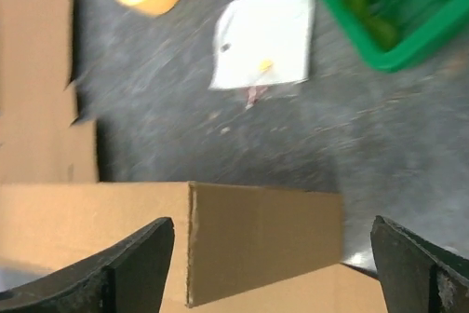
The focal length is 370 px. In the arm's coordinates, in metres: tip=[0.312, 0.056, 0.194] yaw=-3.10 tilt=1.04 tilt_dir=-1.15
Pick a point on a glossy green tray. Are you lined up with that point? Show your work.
Glossy green tray: at (418, 33)
Going straight down, the gripper lands at: (389, 211)
Gap right in the picture ~ 0.039 m
Gap up in the picture ~ 0.115 m
Picture right, in the arm's axes = (cos(yaw), sin(yaw)) = (cos(-3.10), sin(-3.10)) = (-0.999, -0.042)
Picture up, in the arm's axes = (-sin(yaw), cos(yaw)) = (0.042, -0.999)
Move = gap right * picture right + gap up * picture up = 0.039 * (-0.999, -0.042) + 0.115 * (0.042, -0.999) = (-0.034, -0.117) m
Goal = tip + move = (0.312, 0.056) + (-0.034, -0.117) = (0.278, -0.061) m
Length of the move = sqrt((-0.034)**2 + (-0.117)**2) = 0.122 m
Lined up (within 0.02 m)? 0.122 >= 0.02, so no
